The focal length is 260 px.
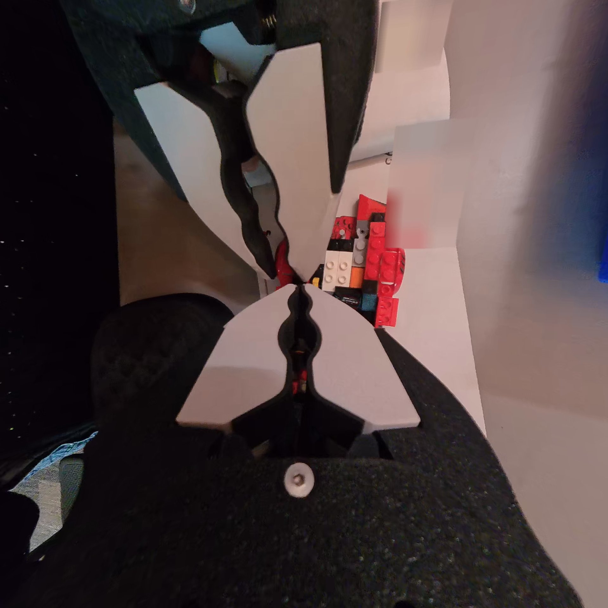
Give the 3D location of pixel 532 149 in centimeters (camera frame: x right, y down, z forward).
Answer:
(12.6, -8.5, 14.1)

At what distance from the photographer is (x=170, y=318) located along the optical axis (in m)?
0.178

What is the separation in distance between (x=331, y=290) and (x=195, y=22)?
11.8cm

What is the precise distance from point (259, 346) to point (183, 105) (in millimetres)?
86

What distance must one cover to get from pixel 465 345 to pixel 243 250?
138mm

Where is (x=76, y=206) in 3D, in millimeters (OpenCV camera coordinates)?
(-165, -71, 185)

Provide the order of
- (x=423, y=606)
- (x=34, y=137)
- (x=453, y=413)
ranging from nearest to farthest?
(x=423, y=606) < (x=453, y=413) < (x=34, y=137)

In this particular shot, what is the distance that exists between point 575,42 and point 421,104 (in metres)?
0.088

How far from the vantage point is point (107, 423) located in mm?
189

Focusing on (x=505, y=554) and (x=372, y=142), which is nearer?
(x=505, y=554)

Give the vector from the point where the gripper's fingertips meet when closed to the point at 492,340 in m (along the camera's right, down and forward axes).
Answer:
(0.111, 0.031, 0.004)

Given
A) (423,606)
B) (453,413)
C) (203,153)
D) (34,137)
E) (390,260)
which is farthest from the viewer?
(34,137)

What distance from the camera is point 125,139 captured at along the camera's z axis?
7.99 inches

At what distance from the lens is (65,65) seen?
0.571 ft

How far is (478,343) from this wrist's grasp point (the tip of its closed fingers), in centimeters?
10.9

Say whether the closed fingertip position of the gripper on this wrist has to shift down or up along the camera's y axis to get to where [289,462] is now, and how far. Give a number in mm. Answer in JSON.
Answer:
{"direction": "down", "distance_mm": 42}

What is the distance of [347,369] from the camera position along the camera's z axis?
0.079 meters

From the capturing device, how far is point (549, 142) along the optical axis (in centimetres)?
13.9

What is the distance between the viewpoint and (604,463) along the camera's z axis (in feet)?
0.449

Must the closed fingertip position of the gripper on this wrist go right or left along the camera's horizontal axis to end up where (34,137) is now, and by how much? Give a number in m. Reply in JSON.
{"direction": "left", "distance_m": 0.167}

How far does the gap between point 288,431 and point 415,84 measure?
0.706 feet

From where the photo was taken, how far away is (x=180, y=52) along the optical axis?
81mm

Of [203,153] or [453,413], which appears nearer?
[453,413]

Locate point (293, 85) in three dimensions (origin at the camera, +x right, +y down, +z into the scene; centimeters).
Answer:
(-0.3, -6.5, 7.6)

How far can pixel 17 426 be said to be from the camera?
0.170 meters

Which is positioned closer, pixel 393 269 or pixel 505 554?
pixel 505 554

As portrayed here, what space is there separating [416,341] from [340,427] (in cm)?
10.7
